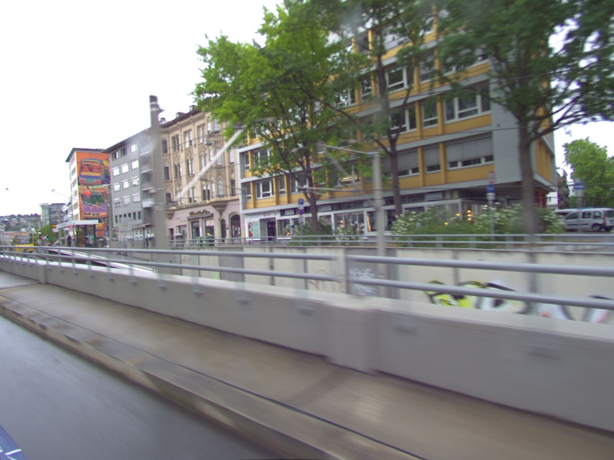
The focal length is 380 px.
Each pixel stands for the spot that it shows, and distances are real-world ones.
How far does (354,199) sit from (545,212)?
15345 mm

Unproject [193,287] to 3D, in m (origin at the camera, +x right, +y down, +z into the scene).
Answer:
(-6.24, 3.07, 20.82)

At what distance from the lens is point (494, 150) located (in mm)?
25377

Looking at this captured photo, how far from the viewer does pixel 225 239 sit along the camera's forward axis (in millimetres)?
19019

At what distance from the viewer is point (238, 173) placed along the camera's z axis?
42.5 meters

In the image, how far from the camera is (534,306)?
33.4ft

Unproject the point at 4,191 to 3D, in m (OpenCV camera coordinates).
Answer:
(-23.92, -2.96, 28.96)

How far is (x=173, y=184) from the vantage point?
173 ft

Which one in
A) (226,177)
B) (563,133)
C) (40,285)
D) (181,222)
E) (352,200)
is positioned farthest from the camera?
(181,222)

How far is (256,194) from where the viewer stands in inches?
1638

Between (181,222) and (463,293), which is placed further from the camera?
(181,222)

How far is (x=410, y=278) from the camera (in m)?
12.3

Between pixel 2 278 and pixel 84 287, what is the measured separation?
6474 millimetres

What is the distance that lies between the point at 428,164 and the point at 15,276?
25.6 m

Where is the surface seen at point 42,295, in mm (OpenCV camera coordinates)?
(-5898, 1417, 8235)

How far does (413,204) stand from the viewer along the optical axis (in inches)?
1171

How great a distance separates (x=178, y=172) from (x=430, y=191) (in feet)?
118

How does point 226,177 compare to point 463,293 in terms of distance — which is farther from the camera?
point 226,177

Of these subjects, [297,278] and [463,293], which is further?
[297,278]

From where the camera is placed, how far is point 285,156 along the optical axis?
30.6 metres

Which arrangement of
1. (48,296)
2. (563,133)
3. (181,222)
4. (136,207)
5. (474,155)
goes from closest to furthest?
(48,296) < (563,133) < (474,155) < (181,222) < (136,207)

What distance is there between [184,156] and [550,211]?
4288 centimetres

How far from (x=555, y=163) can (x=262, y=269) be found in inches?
1347
